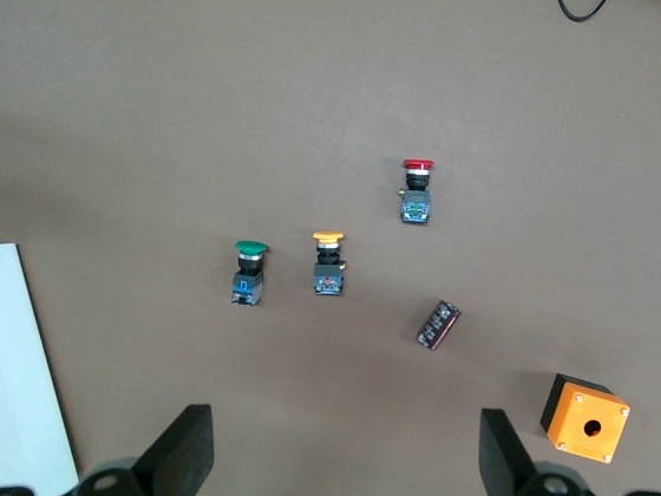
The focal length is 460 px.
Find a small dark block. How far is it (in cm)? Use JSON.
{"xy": [439, 322], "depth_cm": 58.7}
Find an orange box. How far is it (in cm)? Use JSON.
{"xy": [586, 417], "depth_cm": 55.3}
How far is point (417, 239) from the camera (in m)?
0.601
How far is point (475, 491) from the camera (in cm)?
63.8
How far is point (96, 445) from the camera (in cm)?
64.7
